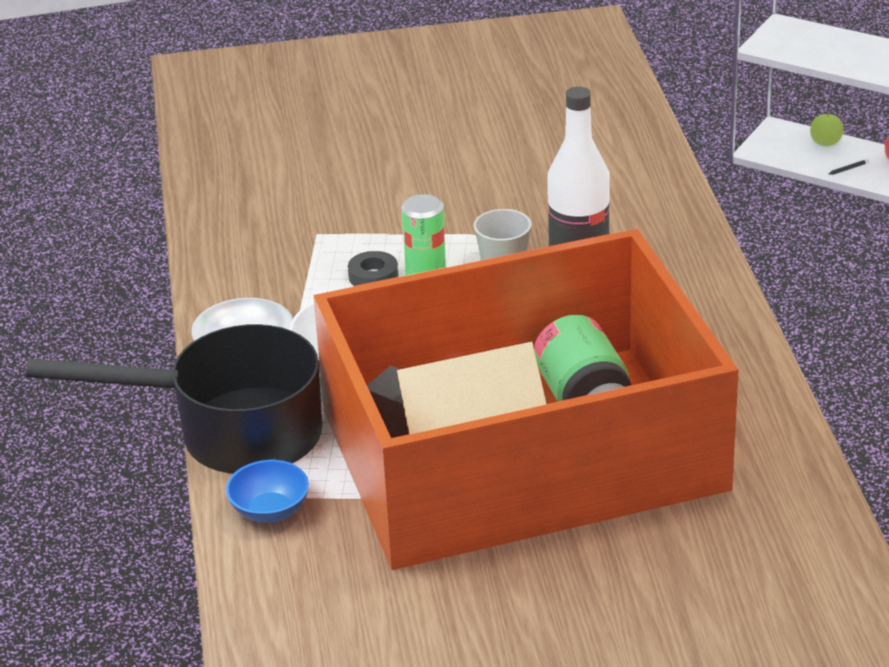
how far the can @ (x=423, y=234) from the cup @ (x=502, y=233)
A. 0.2 ft B. 0.5 ft C. 1.0 ft D. 2.1 ft
B.
how far the spot at pixel (x=436, y=158) from the jar @ (x=577, y=358)
A. 9.6 ft B. 1.0 ft C. 4.5 ft D. 2.1 ft
D.
how far the pot @ (x=228, y=383) from the spot at pixel (x=552, y=320)
A. 0.9 ft B. 1.3 ft
B.
how far the spot at pixel (x=248, y=31) from the spot at pixel (x=509, y=278)
A. 8.8 ft B. 4.1 ft
A.
how far the spot at pixel (x=499, y=44) from the spot at pixel (x=286, y=260)
A. 2.2 ft B. 1.1 ft
A.
does the cup @ (x=502, y=233) exceed 4 ft in distance from the camera
A. Yes B. No
A.
